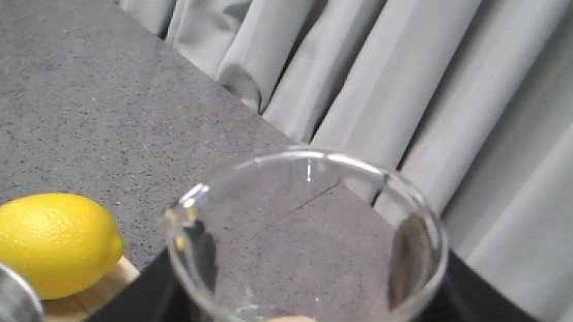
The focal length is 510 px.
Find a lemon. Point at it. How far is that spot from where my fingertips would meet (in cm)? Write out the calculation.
Where the fingertips would meet: at (312, 259), depth ≈ 11.7 cm
Lemon: at (60, 238), depth ≈ 30.2 cm
Ahead = object depth − fingertip depth = 30.2 − 11.7 = 18.5 cm
Right of the fingertips ≈ -14.8 cm
Down from the fingertips ≈ 3.7 cm
Straight-line distance = √(ahead² + right² + down²) = √(18.5² + (-14.8)² + 3.7²) = 24.0 cm
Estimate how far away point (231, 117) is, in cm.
67.5
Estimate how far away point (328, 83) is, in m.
0.637
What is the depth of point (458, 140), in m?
0.552
